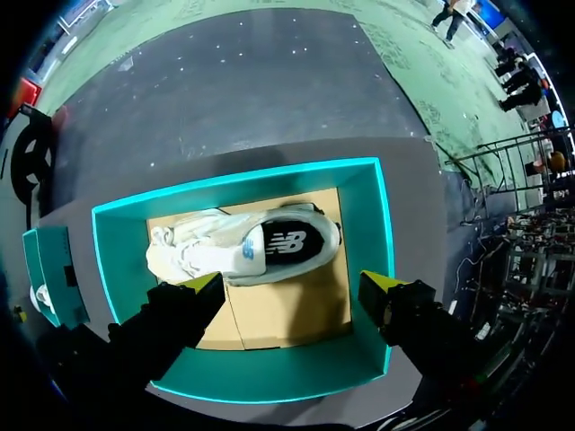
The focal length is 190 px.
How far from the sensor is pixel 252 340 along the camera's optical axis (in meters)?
0.284

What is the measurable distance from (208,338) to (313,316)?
207 millimetres

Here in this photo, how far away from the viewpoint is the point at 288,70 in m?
1.171

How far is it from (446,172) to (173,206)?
182.4cm

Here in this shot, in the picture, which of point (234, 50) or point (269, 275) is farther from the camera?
point (234, 50)

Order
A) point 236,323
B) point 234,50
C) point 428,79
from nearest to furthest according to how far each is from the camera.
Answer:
point 236,323 → point 234,50 → point 428,79

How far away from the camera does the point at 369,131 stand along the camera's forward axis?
1.181m

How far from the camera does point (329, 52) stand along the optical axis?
3.966 feet

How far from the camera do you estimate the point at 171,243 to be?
216 mm

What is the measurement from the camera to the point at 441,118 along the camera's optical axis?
1.249 m

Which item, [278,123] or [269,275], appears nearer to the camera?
[269,275]

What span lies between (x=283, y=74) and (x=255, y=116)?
1.417 feet

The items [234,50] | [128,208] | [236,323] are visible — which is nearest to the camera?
[128,208]

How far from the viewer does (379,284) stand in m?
0.087

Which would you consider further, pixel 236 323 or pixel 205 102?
pixel 205 102

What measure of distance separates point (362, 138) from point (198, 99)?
1.296 metres

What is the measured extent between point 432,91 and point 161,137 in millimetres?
2455

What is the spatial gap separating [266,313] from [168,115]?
1391 millimetres

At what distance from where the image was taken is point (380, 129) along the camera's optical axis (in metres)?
1.189

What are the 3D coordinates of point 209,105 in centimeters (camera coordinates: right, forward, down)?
(-56.8, 110.6, -70.4)

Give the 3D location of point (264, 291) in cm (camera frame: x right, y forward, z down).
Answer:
(-4.5, 29.3, 14.1)

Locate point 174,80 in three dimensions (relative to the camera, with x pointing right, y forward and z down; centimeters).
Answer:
(-90.2, 102.4, -97.7)

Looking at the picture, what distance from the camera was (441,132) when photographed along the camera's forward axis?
1.227 metres
